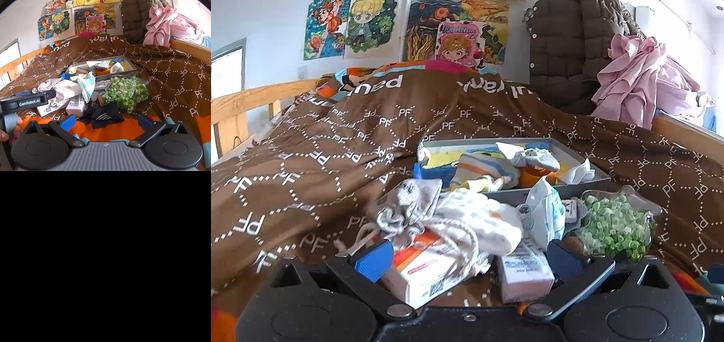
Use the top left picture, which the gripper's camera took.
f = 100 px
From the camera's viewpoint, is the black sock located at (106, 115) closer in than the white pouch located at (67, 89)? Yep
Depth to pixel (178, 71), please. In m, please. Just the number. 0.277
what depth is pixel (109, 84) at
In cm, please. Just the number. 33.6
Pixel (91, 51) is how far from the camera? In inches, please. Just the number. 27.1
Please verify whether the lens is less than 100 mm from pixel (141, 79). Nope
